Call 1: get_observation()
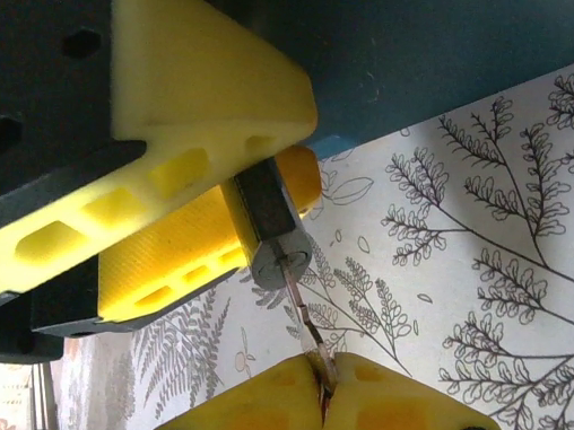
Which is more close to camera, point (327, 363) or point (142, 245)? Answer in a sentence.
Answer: In the comparison between point (327, 363) and point (142, 245), the closer to the camera is point (327, 363).
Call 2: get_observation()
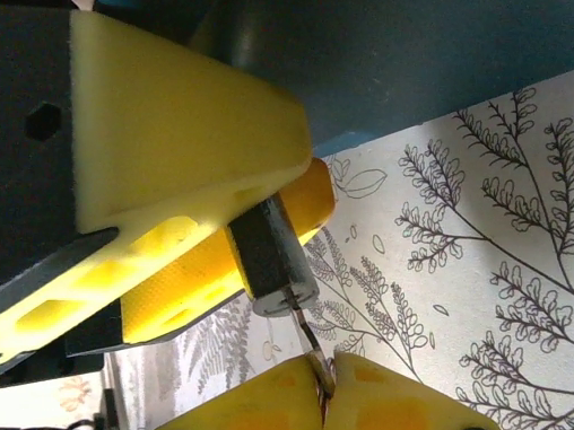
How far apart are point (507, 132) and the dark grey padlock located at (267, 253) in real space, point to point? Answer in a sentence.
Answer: The vector from point (507, 132) to the dark grey padlock located at (267, 253) has a length of 5.9 centimeters.
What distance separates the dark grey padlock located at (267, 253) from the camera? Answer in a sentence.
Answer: The depth of the dark grey padlock located at (267, 253) is 7.9 centimeters.
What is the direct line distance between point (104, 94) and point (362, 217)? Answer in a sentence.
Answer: In the real scene, point (104, 94) and point (362, 217) are separated by 9.0 centimeters, point to point.
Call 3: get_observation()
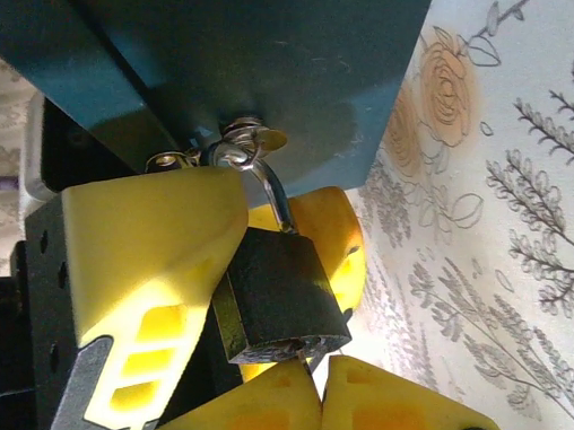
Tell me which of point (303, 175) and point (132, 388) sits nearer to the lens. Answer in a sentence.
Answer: When point (303, 175) and point (132, 388) are compared by distance to the camera, the closer is point (132, 388).
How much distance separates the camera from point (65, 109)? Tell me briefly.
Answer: From the lens, point (65, 109) is about 8.6 centimeters away.
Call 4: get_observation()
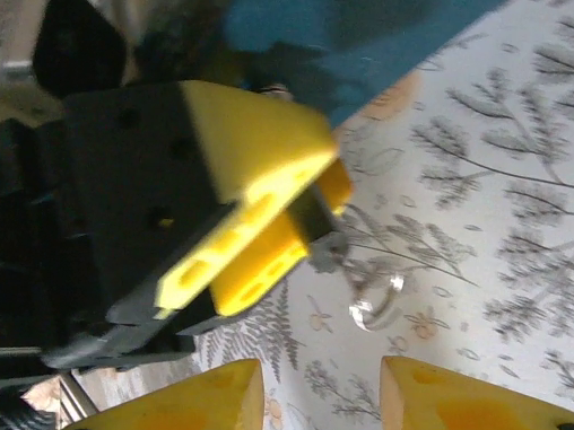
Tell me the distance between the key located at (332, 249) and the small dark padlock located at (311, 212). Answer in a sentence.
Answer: The distance from the key located at (332, 249) to the small dark padlock located at (311, 212) is 1.2 centimeters.
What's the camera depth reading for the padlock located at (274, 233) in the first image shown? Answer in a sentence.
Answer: Measured from the camera, the padlock located at (274, 233) in the first image shown is 8.2 centimeters away.
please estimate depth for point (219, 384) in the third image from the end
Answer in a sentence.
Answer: Point (219, 384) in the third image from the end lies at roughly 23.0 centimeters from the camera.
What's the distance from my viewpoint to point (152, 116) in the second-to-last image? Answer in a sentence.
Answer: Point (152, 116) in the second-to-last image sits 9.5 centimeters from the camera.
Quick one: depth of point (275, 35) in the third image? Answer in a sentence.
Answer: Measured from the camera, point (275, 35) in the third image is 8.4 centimeters away.
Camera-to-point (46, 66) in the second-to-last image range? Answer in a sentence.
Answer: The camera is separated from point (46, 66) in the second-to-last image by 7.5 centimeters.
